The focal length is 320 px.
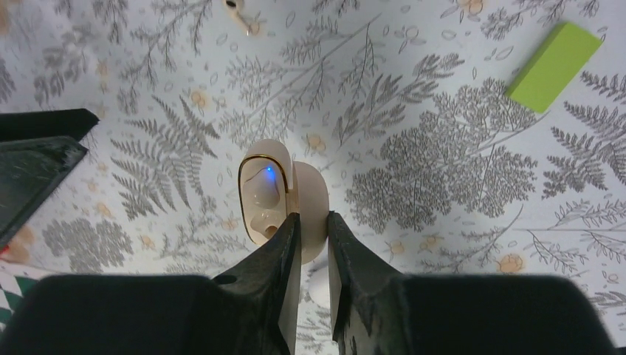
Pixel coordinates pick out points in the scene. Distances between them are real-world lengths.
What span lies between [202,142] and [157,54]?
8.1 centimetres

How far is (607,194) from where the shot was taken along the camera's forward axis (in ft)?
0.750

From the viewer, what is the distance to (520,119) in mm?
224

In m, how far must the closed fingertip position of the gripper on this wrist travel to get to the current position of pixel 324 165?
0.125

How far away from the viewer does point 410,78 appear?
0.230 metres

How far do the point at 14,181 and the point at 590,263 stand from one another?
377 millimetres

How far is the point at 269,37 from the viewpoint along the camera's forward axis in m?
0.242

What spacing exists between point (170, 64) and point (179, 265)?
8.36 inches

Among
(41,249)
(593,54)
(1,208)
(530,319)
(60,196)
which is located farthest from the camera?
(41,249)

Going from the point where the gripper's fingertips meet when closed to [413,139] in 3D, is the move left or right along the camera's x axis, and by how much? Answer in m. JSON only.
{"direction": "right", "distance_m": 0.075}

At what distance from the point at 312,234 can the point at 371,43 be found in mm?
155

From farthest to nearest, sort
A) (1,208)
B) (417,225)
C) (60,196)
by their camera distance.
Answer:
(60,196), (417,225), (1,208)

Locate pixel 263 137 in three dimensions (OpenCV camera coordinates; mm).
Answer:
(-45, -38, 273)

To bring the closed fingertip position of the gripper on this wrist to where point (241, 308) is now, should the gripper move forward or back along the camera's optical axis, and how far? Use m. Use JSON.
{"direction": "back", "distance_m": 0.104}

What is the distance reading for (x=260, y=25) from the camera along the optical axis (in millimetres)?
240

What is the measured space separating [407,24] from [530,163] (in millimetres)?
134

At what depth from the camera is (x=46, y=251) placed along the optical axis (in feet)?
1.302

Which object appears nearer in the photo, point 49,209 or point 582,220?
point 582,220

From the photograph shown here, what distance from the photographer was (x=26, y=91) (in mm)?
313

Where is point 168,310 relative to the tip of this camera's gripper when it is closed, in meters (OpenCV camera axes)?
(-0.014, -0.005, -0.118)

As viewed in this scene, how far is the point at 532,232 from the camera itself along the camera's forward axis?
0.251 m

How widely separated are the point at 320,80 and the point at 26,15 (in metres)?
0.272

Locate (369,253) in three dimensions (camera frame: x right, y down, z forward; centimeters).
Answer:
(1.6, 2.1, 9.4)

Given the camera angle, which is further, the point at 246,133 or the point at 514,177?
the point at 246,133

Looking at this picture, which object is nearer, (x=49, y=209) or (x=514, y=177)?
(x=514, y=177)

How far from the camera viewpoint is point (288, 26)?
236mm

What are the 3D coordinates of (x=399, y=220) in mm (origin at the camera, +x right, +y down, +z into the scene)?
(71, 33, 273)
